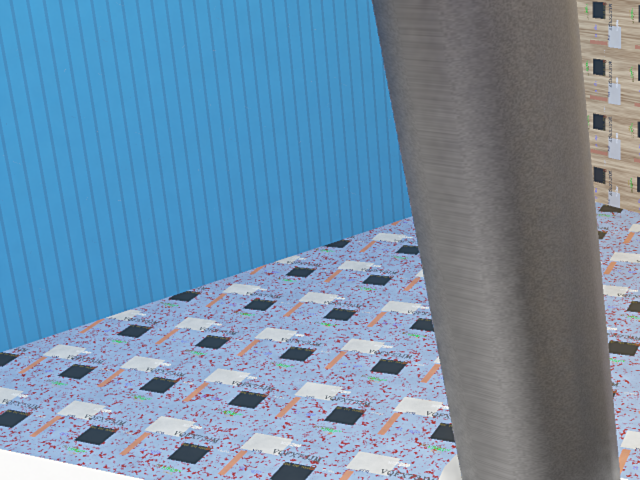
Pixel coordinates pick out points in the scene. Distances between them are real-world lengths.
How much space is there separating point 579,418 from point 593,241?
0.219 ft

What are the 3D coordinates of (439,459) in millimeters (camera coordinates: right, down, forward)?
(258, 474, 2416)

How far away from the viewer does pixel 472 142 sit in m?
0.344

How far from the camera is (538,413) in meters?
0.397

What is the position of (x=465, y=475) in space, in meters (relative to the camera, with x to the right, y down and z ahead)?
(0.057, 0.092, 0.439)

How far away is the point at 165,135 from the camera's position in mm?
3297

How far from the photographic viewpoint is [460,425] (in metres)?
0.422

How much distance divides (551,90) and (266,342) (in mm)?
2745

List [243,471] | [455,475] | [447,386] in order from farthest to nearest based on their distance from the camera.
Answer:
1. [243,471]
2. [455,475]
3. [447,386]

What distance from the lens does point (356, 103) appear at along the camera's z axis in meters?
3.682

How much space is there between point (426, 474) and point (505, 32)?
2121mm

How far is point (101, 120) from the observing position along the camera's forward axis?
3.167m

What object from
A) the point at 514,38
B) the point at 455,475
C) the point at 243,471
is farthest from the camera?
the point at 243,471

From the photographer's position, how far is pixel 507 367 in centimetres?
38.8

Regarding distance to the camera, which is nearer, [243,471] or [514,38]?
[514,38]

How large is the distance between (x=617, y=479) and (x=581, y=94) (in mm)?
167

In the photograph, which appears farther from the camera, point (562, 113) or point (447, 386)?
point (447, 386)

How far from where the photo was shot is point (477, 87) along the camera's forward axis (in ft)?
1.097

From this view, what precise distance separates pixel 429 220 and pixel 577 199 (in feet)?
0.159

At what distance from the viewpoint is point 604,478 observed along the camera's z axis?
1.398 feet

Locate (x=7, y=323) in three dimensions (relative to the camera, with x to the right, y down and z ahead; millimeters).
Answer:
(-878, 235, 3142)

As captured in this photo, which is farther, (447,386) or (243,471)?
(243,471)

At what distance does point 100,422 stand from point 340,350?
658mm
